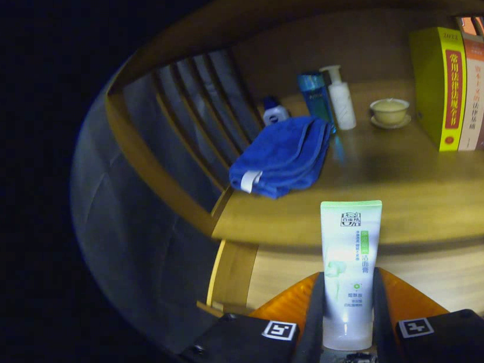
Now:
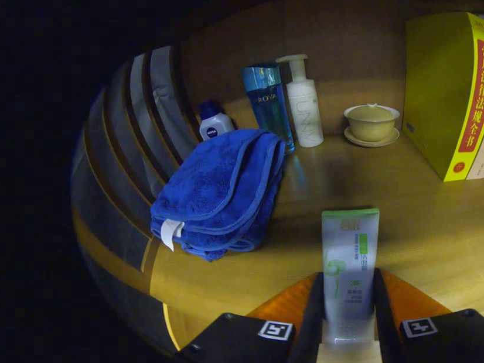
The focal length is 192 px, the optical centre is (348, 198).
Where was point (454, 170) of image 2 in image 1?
[446, 142]
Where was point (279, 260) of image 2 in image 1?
[325, 195]
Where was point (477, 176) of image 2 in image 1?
[468, 148]
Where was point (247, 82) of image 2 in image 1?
[301, 85]
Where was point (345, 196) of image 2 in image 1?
[370, 159]
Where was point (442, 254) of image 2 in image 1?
[432, 193]
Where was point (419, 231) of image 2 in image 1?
[417, 179]
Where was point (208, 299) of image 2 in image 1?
[268, 226]
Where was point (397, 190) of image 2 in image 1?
[406, 156]
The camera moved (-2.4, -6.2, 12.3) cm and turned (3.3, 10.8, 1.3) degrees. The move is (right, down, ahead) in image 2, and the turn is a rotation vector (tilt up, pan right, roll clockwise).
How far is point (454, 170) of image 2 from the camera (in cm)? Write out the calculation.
In image 1: (446, 142)
Lens distortion: too large to triangulate
Depth ~ 24.2 cm
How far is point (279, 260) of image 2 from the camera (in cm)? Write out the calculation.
In image 1: (325, 195)
Lens distortion: too large to triangulate
Depth ~ 19.1 cm
